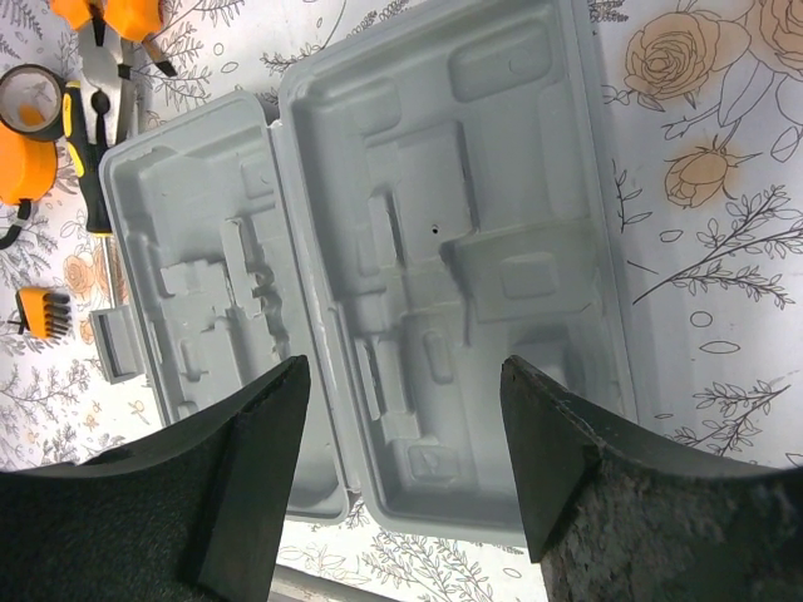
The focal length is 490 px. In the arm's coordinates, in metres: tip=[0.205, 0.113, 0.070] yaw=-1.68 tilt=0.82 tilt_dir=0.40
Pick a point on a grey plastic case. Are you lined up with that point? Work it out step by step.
Grey plastic case: at (403, 232)
Spot straight below the gripper: (471, 329)
Error right in the picture ~ -0.024 m
Error up in the picture ~ 0.039 m
Picture right, in the arm's axes = (cos(yaw), sin(yaw)) = (cos(-1.68), sin(-1.68)) = (-0.109, -0.994)
Picture up, in the arm's axes = (-sin(yaw), cos(yaw)) = (0.994, -0.109)
Move = error right * picture right + error up * picture up = -0.024 * (-0.109, -0.994) + 0.039 * (0.994, -0.109) = (0.041, 0.020) m
Goal = tip + move = (0.205, 0.113) + (0.041, 0.020) = (0.246, 0.133) m
Length of the move = sqrt(0.041**2 + 0.020**2) = 0.046 m
Lined up (within 0.02 m)? 0.046 >= 0.02, so no
